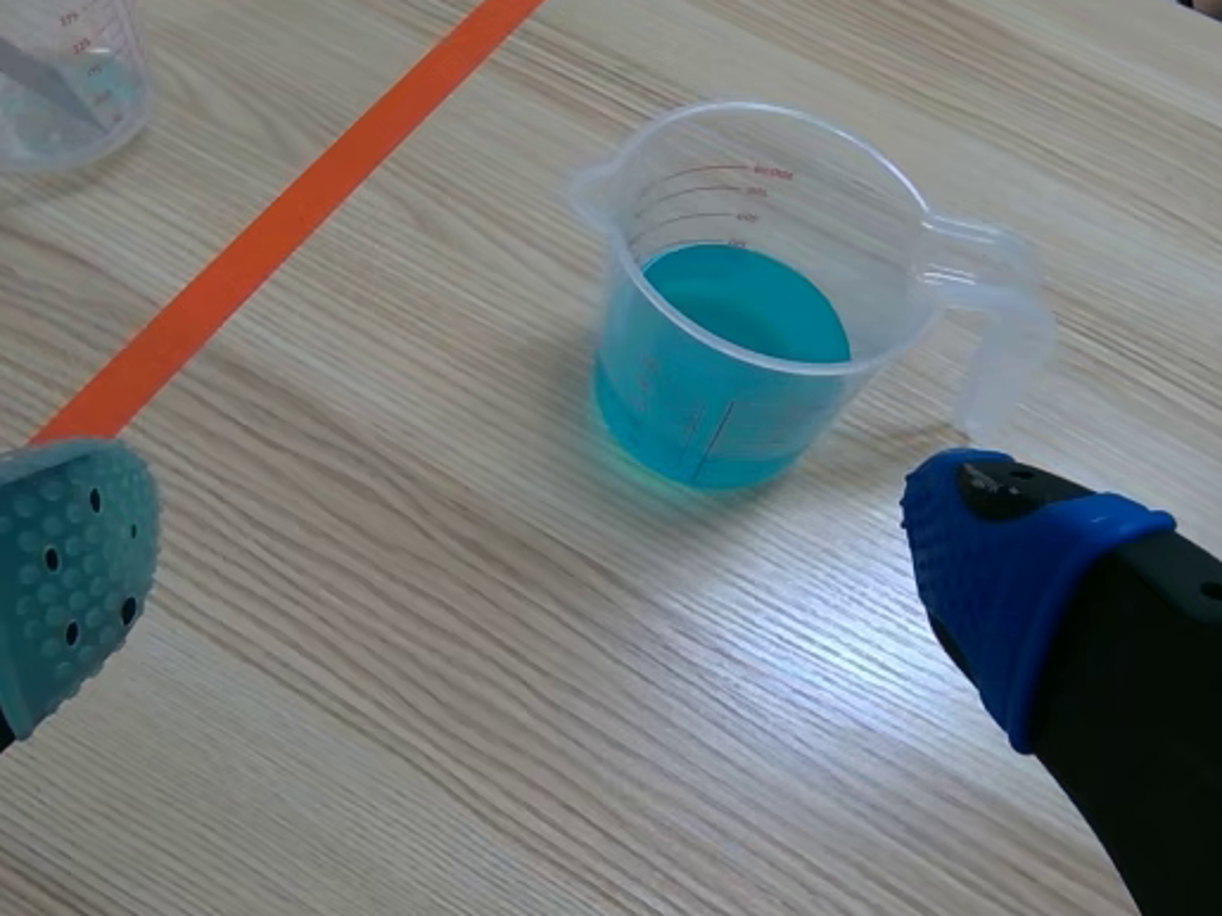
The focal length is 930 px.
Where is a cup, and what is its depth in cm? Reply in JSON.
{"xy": [755, 300], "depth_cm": 29.6}
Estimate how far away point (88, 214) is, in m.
0.324
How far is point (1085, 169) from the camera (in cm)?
39.0
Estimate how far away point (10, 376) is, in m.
0.294
